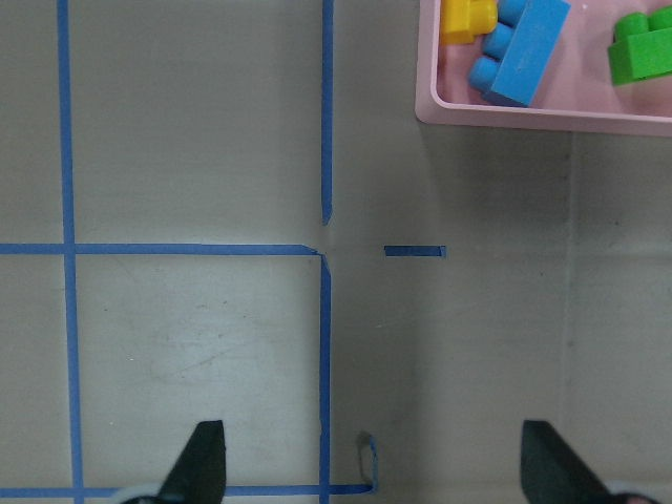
Can you confirm the green brick @ (x=641, y=53) lies to the right of the end effector? Reply YES or NO.
YES
The blue brick @ (x=507, y=76), left or right of the fingertips, and how much?
13.4 cm to the right, approximately.
What is the depth value of the blue brick @ (x=507, y=76)?
The blue brick @ (x=507, y=76) sits about 42.7 cm away.
